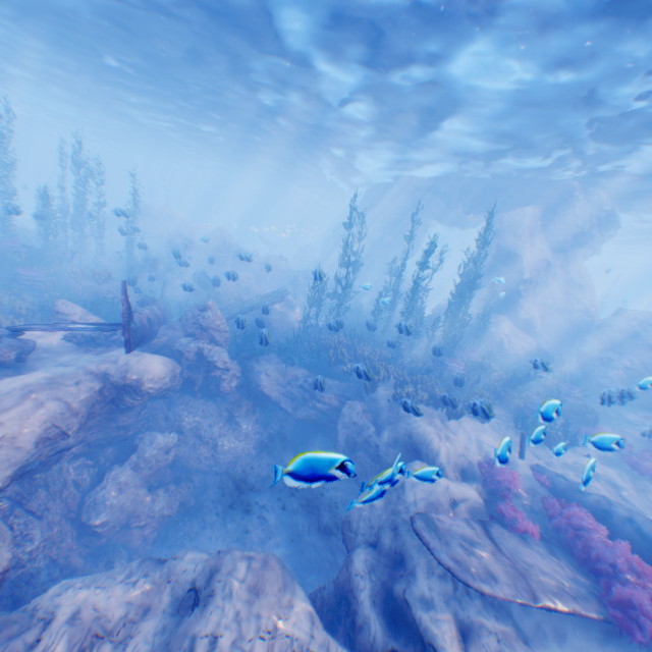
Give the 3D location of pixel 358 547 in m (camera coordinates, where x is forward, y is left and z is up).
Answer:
(7.58, -0.75, -5.15)

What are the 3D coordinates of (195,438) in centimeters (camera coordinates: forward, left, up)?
(1185, 476, -409)

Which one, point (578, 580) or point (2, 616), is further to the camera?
point (578, 580)

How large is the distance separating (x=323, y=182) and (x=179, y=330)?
36840mm

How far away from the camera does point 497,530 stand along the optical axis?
7.25 metres

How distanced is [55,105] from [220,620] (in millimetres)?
46578

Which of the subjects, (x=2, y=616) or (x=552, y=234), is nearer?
(x=2, y=616)

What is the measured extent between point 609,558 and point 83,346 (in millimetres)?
15425

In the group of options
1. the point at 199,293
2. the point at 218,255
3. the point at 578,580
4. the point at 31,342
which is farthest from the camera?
the point at 218,255

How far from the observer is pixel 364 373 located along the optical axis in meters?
9.33

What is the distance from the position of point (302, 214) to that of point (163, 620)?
238ft

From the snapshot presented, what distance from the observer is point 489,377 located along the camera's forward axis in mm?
15500

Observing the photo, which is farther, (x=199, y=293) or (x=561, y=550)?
(x=199, y=293)

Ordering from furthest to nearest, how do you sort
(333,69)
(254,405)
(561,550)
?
(333,69) > (254,405) > (561,550)

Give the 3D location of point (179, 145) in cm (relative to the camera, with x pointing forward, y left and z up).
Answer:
(3950, 1771, 2191)

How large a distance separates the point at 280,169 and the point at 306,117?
2142cm

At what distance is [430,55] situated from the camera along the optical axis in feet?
38.8

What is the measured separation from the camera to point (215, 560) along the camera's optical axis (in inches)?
245

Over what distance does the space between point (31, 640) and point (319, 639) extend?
434 centimetres

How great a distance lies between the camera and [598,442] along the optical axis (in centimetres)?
626

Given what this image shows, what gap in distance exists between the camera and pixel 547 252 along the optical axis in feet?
73.8

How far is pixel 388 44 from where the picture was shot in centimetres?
1171

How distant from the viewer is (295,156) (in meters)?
32.0
